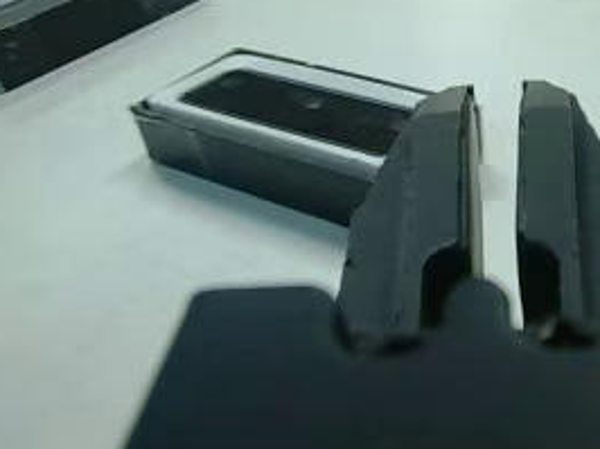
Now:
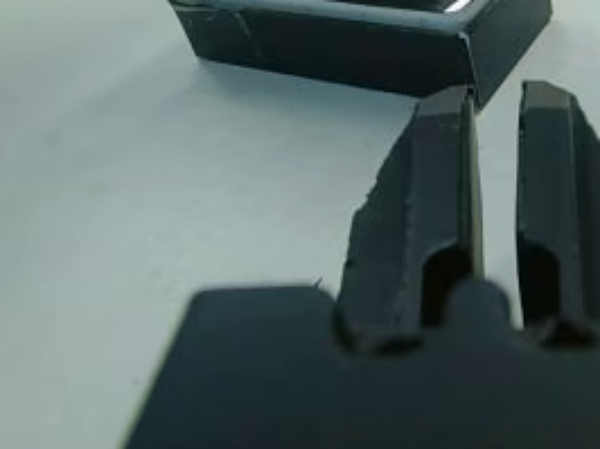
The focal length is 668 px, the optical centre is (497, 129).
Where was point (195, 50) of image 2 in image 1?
[150, 157]
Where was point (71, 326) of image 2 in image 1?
out of view
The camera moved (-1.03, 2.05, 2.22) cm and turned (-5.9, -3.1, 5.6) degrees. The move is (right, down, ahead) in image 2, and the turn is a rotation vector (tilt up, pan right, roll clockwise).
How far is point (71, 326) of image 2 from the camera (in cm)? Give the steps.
Same point in image 1: out of view, so can't triangulate
Depth: about 13.8 cm
